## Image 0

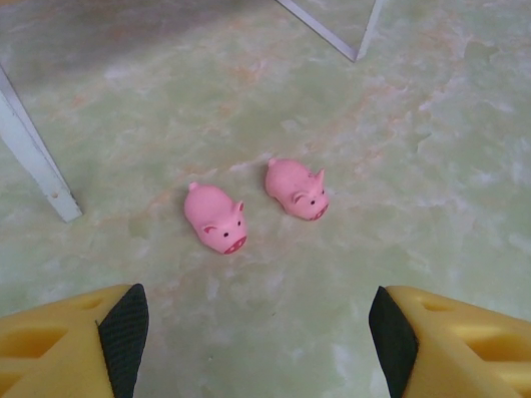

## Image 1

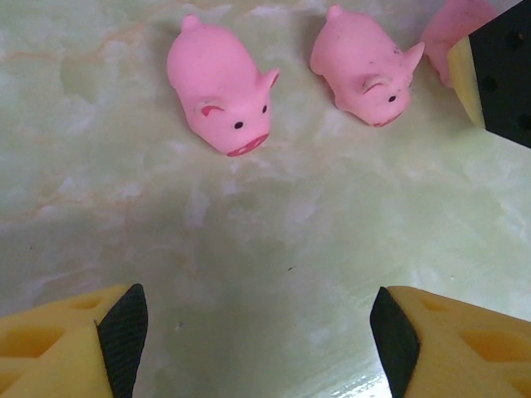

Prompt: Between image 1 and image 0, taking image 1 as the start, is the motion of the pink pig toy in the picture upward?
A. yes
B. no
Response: B.

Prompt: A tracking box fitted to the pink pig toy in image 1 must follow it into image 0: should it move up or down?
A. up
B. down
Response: B.

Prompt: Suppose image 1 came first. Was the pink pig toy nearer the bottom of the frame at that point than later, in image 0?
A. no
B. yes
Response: A.

